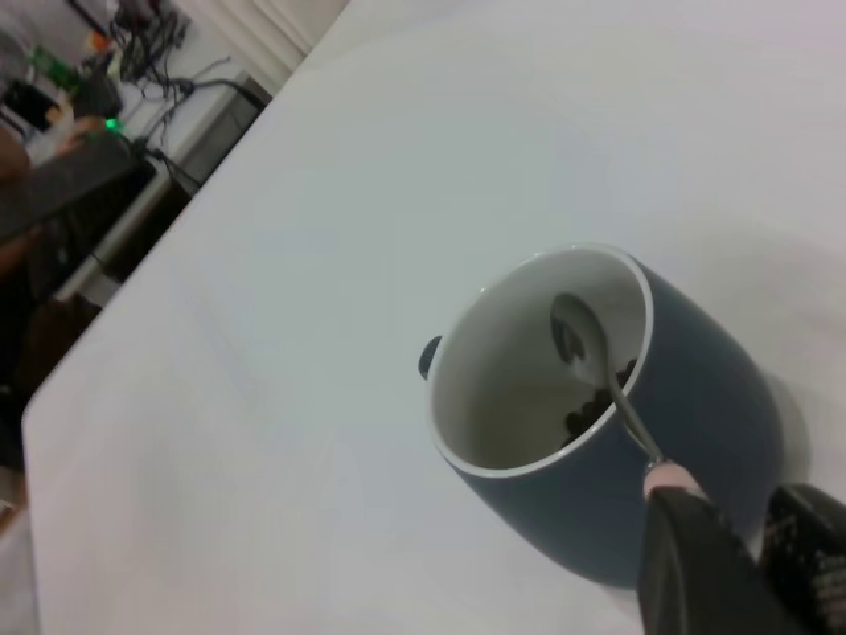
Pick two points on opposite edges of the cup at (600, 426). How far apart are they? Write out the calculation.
Physical span ≈ 8.4 cm
Endpoints: (508, 522), (708, 316)
Apparent span = √((708 − 508)² + (522 − 316)²) = 287 px
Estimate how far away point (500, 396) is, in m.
0.264
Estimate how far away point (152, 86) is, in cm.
144.6
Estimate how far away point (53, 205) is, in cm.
114.8
